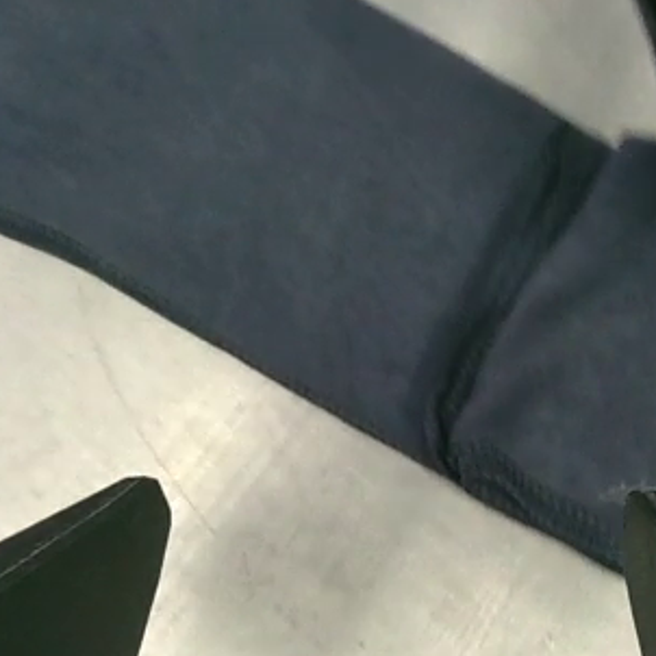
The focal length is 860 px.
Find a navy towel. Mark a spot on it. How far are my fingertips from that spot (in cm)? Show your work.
Where the fingertips would meet: pixel (390, 505), depth: about 14.9 cm
Navy towel: pixel (79, 61), depth: about 31.4 cm
Ahead = object depth - fingertip depth = 31.4 - 14.9 = 16.5 cm
Right of the fingertips: about -12.1 cm
Down from the fingertips: about -14.5 cm
Total distance = sqrt(ahead^2 + right^2 + down^2) = sqrt(16.5^2 + (-12.1)^2 + (-14.5)^2) = 25.1 cm
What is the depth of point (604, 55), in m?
0.352
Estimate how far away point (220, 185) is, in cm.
31.9
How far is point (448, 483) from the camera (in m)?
0.323
